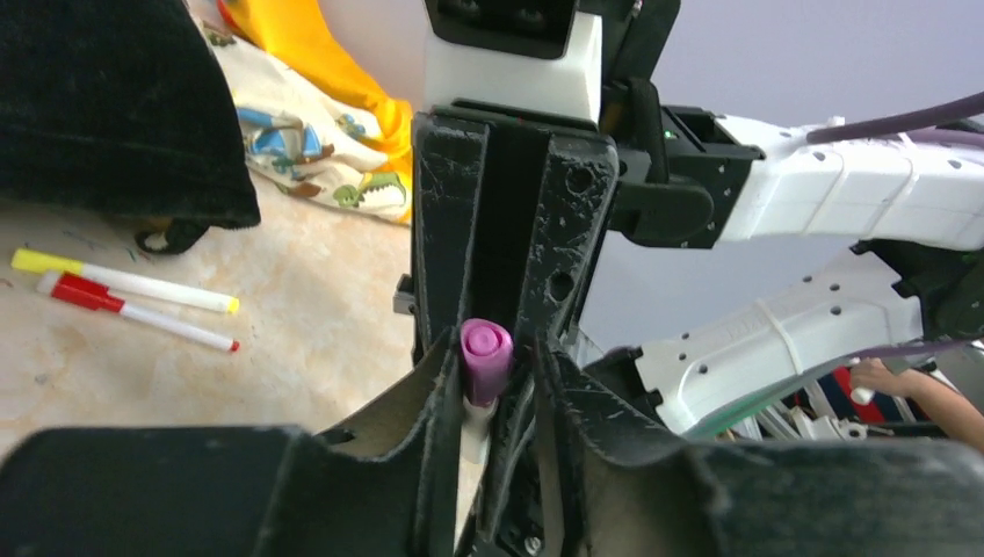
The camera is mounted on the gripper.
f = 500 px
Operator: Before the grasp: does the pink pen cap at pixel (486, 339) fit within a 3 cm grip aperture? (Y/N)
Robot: Y
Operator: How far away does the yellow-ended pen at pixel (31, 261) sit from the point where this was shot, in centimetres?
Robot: 28.1
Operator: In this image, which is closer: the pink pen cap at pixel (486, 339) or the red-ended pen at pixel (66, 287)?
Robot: pink pen cap
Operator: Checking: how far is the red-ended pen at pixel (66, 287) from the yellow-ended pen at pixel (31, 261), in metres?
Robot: 0.023
